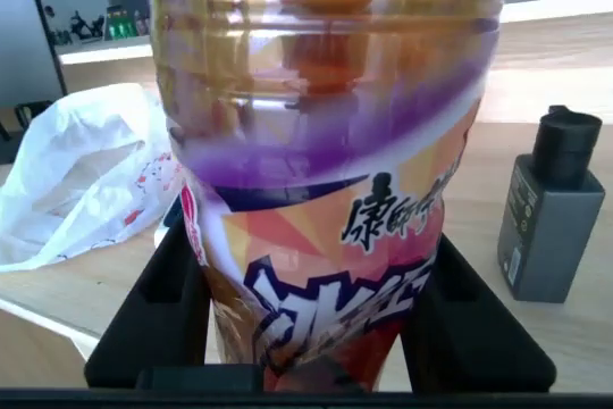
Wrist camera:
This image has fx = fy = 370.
Operator: Tell me the distance from the camera to the bag. No need to be exact. Answer in a sentence.
Robot: Along the camera's viewing axis, the bag is 23 inches out.
Operator: how long is the thing, the pump bottle
No need to be exact. Answer in a sentence.
Robot: The longest measurement of the pump bottle is around 6 inches.
